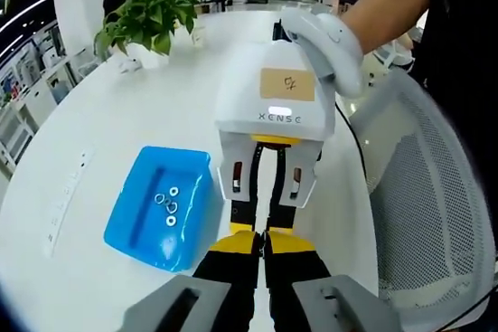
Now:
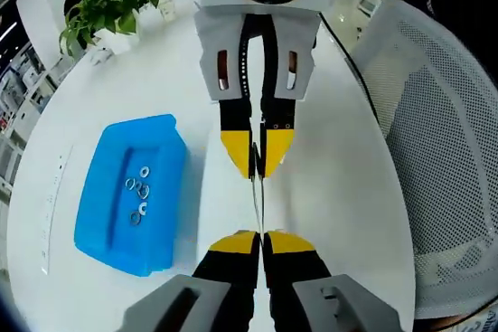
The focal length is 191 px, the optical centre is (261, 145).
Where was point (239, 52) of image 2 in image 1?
moved
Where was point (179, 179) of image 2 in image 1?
[205, 203]
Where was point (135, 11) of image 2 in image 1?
[171, 33]
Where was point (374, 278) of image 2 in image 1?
hidden
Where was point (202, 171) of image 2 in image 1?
[224, 200]
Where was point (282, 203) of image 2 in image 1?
hidden
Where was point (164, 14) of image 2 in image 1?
[194, 40]
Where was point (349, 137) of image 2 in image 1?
[341, 188]
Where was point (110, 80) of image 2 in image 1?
[139, 96]
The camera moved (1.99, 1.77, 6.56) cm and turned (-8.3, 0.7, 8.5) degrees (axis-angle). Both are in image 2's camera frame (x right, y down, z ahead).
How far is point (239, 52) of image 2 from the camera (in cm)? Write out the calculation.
In image 1: it moved, so can't triangulate
Depth ≈ 11.4 cm
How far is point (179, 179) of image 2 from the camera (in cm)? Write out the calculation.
In image 1: (205, 203)
Lens distortion: too large to triangulate
Depth ≈ 20.1 cm
